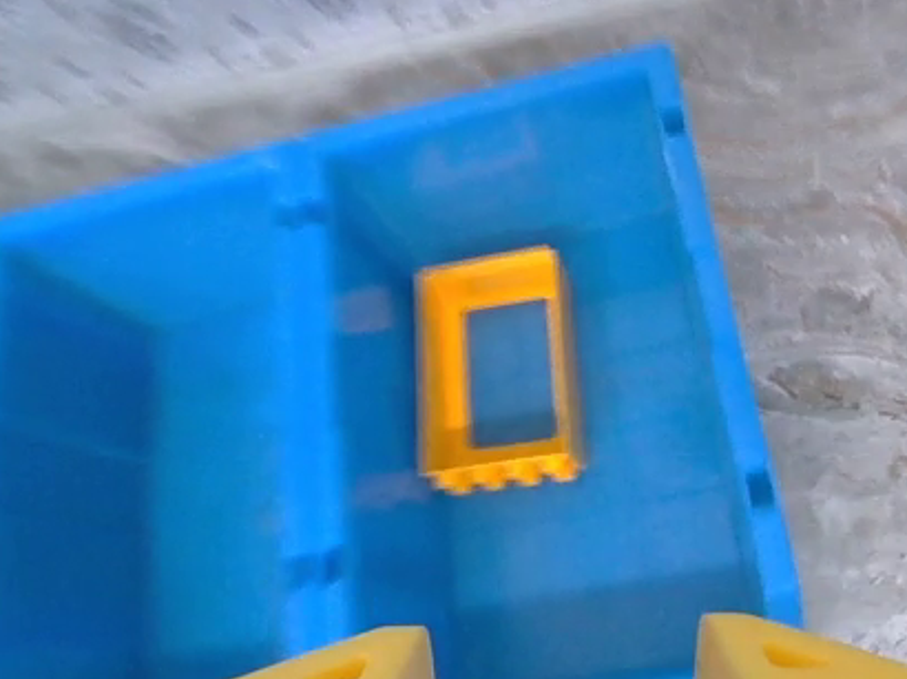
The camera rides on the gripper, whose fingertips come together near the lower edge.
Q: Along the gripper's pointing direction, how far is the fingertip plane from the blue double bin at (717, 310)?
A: approximately 19.3 cm
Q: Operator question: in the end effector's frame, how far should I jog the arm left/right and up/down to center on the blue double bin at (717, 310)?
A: right: 5.4 cm, down: 4.4 cm
